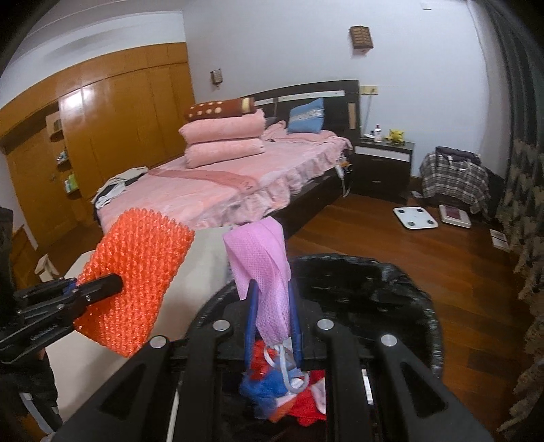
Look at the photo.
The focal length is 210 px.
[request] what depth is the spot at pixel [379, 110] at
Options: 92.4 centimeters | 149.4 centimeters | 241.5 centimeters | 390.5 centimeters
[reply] 149.4 centimeters
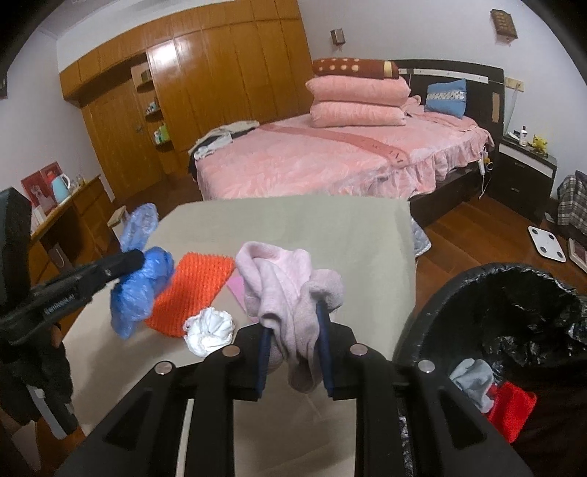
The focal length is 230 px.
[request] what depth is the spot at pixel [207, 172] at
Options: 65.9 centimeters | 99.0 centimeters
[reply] 99.0 centimeters
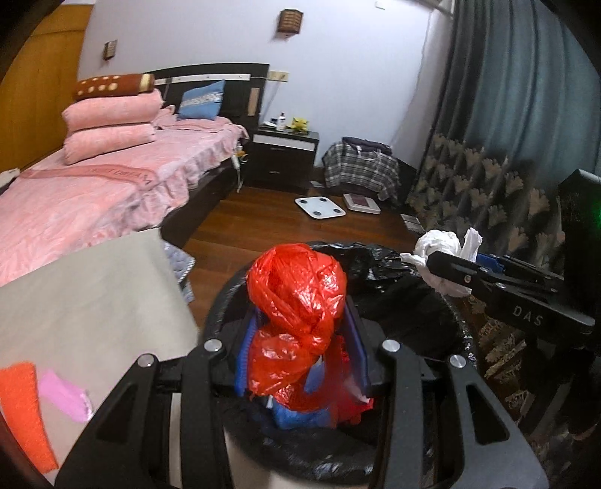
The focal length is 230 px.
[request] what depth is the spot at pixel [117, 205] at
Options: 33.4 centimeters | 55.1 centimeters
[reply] 55.1 centimeters
